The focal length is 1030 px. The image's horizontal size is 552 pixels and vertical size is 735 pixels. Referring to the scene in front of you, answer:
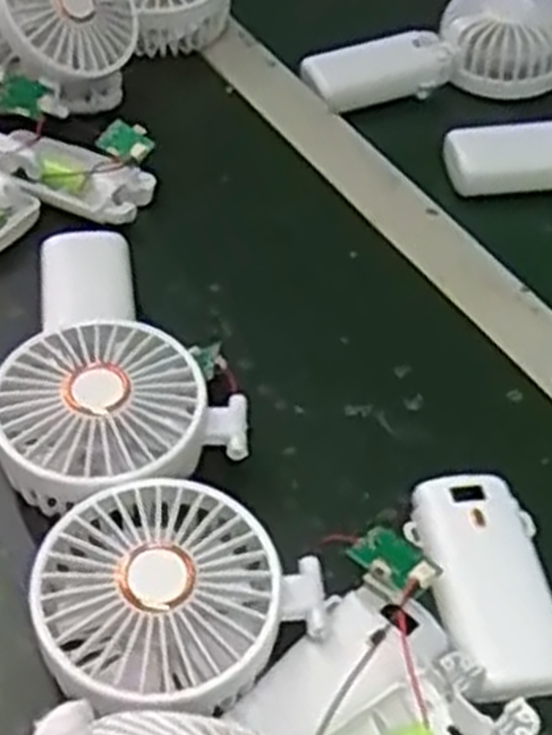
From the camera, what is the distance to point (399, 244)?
56.2 centimetres

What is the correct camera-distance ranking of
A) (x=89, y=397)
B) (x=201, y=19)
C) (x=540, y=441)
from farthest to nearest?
1. (x=201, y=19)
2. (x=540, y=441)
3. (x=89, y=397)

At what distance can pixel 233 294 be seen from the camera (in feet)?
1.728

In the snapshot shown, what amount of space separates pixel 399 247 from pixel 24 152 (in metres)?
0.212

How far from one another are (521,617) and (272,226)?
256 millimetres

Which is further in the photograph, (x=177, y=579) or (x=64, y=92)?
(x=64, y=92)

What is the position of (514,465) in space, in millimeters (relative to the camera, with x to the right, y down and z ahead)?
(105, 43, 459)

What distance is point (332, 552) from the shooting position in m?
0.412

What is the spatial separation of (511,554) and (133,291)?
226 millimetres

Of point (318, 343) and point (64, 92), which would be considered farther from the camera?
point (64, 92)

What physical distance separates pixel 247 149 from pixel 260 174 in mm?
26

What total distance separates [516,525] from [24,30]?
0.373 metres

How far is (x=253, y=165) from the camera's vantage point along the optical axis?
598 millimetres

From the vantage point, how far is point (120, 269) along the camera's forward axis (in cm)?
52.4

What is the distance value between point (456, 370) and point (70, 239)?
206 mm

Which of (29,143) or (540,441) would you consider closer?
(540,441)

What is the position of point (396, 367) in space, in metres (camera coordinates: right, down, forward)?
(0.058, 0.000, 0.500)

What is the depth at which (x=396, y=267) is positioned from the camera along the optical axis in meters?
0.549

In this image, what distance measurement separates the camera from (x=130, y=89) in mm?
637

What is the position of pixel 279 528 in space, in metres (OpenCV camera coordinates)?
(0.001, 0.068, 0.439)

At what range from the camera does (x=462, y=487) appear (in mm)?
438

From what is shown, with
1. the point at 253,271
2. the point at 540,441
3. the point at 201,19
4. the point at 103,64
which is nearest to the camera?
the point at 540,441

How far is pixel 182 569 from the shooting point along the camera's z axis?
359mm
